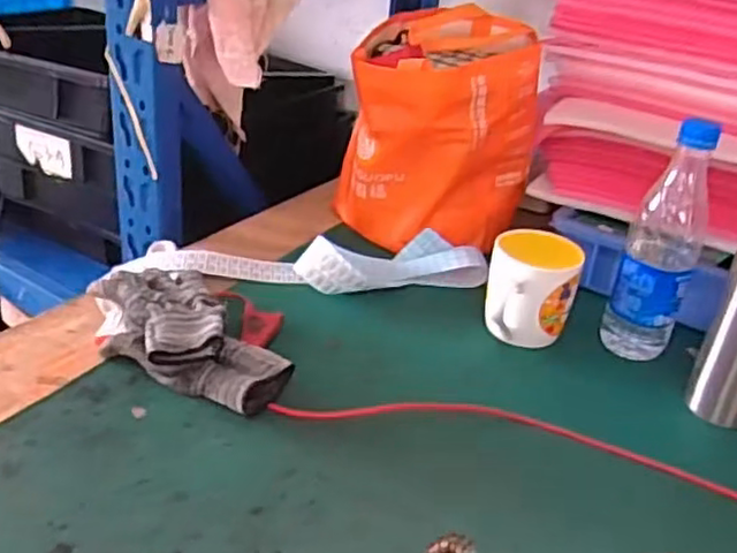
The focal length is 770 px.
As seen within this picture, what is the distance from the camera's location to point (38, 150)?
993 millimetres

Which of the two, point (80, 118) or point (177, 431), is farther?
point (80, 118)

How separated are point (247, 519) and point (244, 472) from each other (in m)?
0.043

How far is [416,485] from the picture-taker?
0.551 metres

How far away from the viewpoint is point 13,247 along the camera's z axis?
3.784ft

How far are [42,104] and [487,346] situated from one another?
621mm

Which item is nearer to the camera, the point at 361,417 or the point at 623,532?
the point at 623,532

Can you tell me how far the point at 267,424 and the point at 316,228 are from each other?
14.15 inches

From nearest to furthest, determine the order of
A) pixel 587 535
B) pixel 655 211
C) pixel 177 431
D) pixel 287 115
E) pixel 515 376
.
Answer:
pixel 587 535, pixel 177 431, pixel 655 211, pixel 515 376, pixel 287 115

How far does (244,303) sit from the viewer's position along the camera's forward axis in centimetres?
72.8

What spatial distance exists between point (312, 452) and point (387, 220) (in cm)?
34.7

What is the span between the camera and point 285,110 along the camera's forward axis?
133.8cm

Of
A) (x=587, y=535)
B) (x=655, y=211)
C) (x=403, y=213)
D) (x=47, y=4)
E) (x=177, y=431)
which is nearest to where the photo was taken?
(x=587, y=535)

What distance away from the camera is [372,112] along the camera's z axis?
0.796 meters

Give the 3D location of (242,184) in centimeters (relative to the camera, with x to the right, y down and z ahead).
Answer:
(-16.5, -12.0, 99.6)

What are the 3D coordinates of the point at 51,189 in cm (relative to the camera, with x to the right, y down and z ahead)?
(-44.4, -12.2, 105.6)

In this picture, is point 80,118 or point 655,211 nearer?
point 655,211

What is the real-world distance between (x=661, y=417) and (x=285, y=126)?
859 millimetres

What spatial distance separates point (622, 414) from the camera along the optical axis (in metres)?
0.719

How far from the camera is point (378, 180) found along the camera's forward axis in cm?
84.5

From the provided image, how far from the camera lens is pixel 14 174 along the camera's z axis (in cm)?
106.9

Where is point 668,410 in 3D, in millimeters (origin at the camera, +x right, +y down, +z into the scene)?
(274, 123, 711)

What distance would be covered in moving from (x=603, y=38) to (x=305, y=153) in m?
0.623
